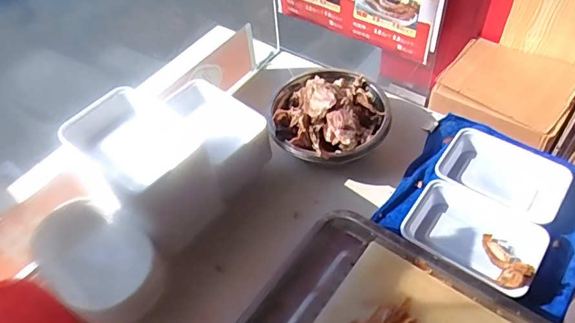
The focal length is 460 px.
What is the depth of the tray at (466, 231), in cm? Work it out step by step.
Opposite edges: (416, 201), (537, 269)
Real size ≈ 18.6 cm
Size in pixels = √((537 - 416)² + (269 - 201)²) = 139 px
Distance = focal length × real size / size in pixels = 460 × 18.6 / 139 = 61.6 cm
